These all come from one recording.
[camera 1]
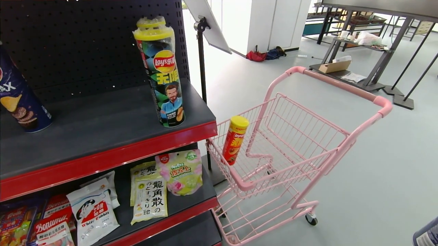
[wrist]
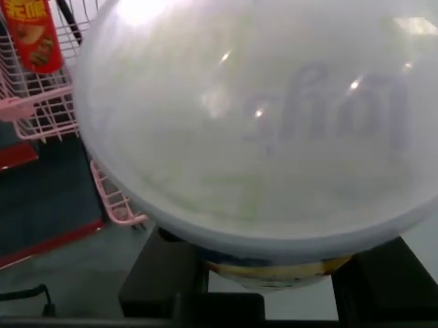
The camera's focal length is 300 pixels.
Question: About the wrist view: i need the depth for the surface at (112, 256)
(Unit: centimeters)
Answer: 102.4 cm

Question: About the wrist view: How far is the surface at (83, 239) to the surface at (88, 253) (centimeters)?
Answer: 4.9 cm

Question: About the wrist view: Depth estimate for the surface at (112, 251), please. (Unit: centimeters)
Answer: 103.1 cm

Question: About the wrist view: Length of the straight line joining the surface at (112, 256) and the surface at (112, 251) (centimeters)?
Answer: 1.8 cm

